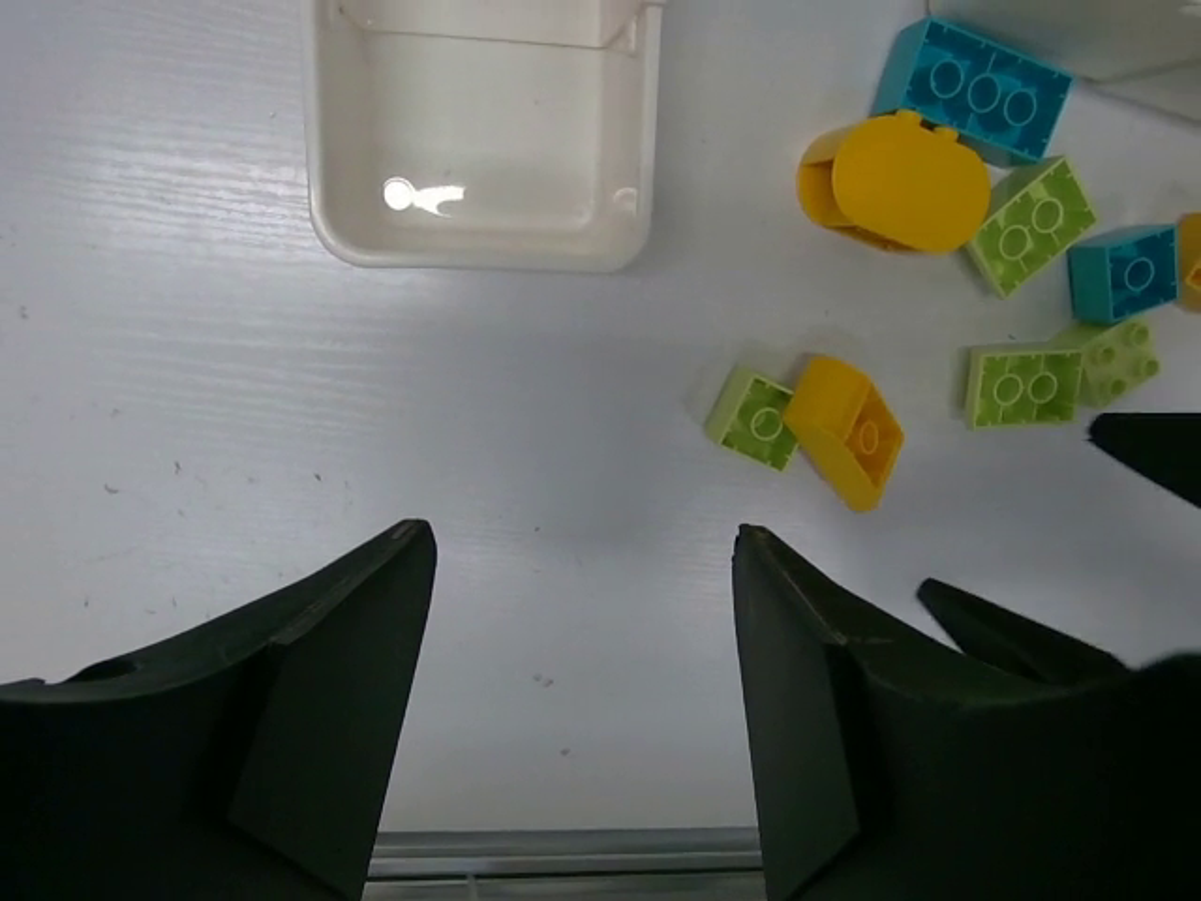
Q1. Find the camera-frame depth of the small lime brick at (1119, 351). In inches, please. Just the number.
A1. 12.1

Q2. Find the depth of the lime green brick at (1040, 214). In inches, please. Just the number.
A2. 11.1

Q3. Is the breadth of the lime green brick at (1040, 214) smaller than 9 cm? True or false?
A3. True

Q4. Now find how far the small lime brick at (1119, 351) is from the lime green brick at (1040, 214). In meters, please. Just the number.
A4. 0.073

